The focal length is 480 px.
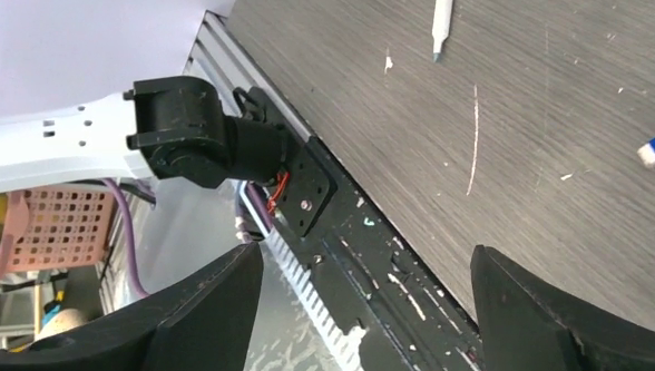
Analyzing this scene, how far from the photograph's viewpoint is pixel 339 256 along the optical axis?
43.2 cm

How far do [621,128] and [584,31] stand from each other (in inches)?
2.61

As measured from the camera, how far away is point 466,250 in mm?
331

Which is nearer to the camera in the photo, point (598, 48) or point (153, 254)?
point (598, 48)

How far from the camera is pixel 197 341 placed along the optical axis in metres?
0.102

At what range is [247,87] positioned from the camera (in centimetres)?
59.9

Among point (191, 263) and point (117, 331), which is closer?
point (117, 331)

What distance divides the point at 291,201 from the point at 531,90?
262 mm

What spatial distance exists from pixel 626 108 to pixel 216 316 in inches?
9.94

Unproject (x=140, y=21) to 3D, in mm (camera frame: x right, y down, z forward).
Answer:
(-249, -220, 677)

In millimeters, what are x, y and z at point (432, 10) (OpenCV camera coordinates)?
(85, -139, 381)

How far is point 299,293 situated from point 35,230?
621mm

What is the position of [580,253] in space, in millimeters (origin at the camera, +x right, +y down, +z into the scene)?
(149, 40, 268)

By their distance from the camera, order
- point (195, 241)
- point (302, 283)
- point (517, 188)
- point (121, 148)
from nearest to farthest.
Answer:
point (517, 188), point (121, 148), point (302, 283), point (195, 241)

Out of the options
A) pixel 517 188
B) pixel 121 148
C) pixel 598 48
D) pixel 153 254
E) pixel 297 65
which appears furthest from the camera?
pixel 153 254

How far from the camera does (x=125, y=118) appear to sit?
16.22 inches

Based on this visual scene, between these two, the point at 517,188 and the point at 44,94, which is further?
the point at 44,94

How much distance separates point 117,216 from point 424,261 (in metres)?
0.765

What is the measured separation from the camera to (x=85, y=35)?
655mm

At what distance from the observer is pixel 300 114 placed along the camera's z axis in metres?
0.512

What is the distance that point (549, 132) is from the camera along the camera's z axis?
11.52 inches

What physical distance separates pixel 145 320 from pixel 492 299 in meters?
0.085

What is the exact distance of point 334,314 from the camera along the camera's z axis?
42.9 cm
